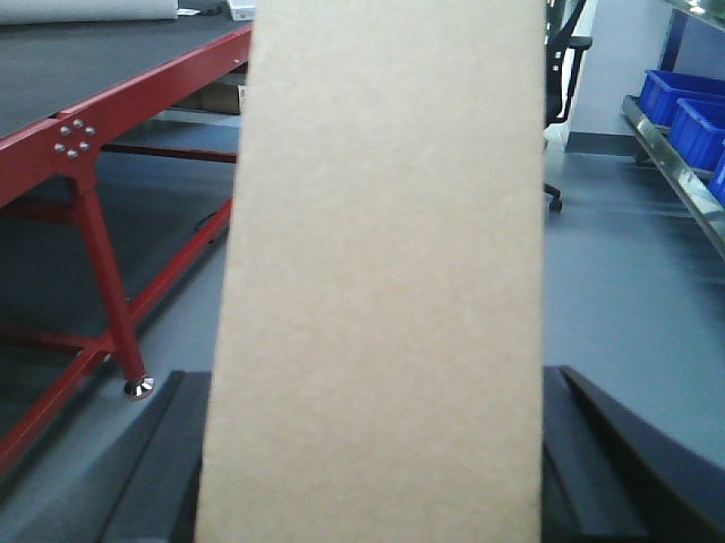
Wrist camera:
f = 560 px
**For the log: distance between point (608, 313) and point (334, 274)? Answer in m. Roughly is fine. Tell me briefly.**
The distance is about 1.9 m.

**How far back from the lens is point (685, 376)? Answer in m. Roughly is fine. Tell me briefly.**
Depth: 1.6 m.

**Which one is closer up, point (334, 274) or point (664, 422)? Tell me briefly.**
Closer: point (334, 274)

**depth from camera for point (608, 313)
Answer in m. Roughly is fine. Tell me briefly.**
Looks like 1.8 m.

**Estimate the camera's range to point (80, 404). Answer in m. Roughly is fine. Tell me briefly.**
Looks like 1.5 m.

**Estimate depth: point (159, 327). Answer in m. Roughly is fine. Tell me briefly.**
I'd estimate 1.7 m.

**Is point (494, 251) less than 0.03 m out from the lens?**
No

